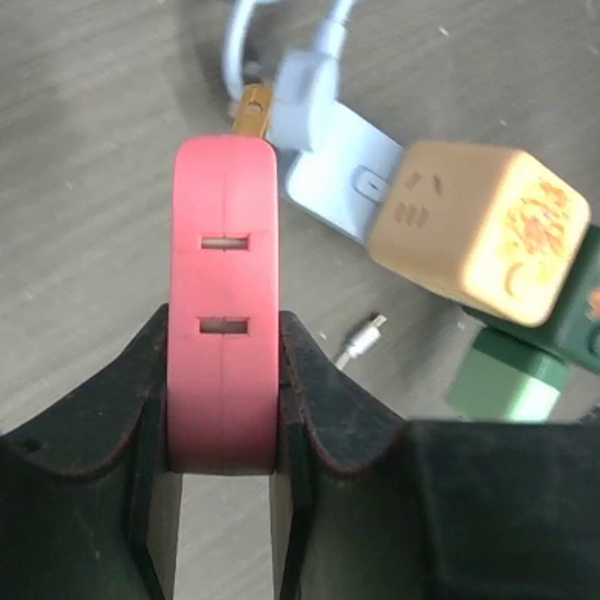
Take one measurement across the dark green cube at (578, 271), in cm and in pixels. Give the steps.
True size ≈ 5.6 cm
Endpoints: (544, 349), (599, 227)
Size in pixels = √((599 - 544)² + (349 - 227)²) = 134 px
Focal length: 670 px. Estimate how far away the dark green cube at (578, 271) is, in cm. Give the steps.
Depth = focal length · true size / size in pixels = 670 · 5.6 / 134 = 28.0 cm
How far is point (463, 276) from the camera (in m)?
0.239
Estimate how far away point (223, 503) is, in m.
0.323
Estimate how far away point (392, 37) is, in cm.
30.3
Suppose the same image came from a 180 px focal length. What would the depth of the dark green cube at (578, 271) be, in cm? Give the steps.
Depth = focal length · true size / size in pixels = 180 · 5.6 / 134 = 7.5 cm
